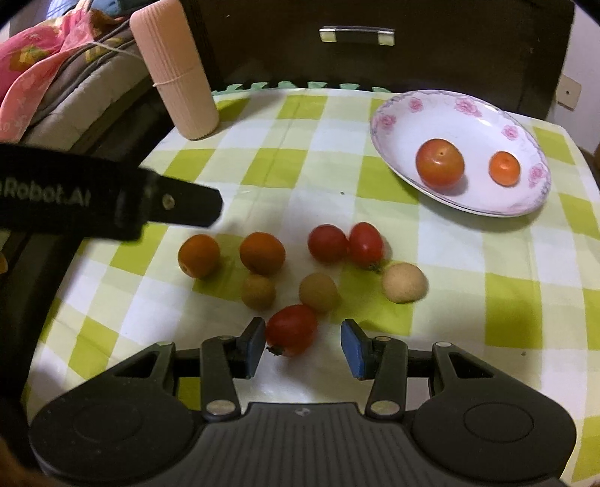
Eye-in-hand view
- depth from camera for the point at column 314, row 137
A: 19.7 in B: 62.4 in C: 35.0 in D: 11.0 in
- D
- Can you tell if the point at column 150, row 317 is closer to the camera than the point at column 227, row 124?
A: Yes B: No
- A
- What's farther from the viewpoint: the point at column 370, row 302 or the point at column 345, row 131?
A: the point at column 345, row 131 B: the point at column 370, row 302
- A
- If I'm looking through this camera, how far away is the point at column 89, row 356?
A: 11.6 in B: 7.4 in C: 18.2 in D: 4.8 in
- B
- The point at column 464, row 323 is how far from the point at column 227, row 124?
A: 13.3 in B: 63.6 in C: 29.1 in
- A
- Is the point at column 464, row 323 less than 3.3 in away from where the picture was taken?
A: Yes B: No
- B
- The point at column 370, row 302 from the point at column 150, row 317, distance?
A: 13.0 in B: 6.8 in C: 25.0 in D: 3.6 in
- B
- Distance between the point at column 314, row 137 and the point at column 89, row 356 please
A: 12.3 in B: 25.8 in
- A
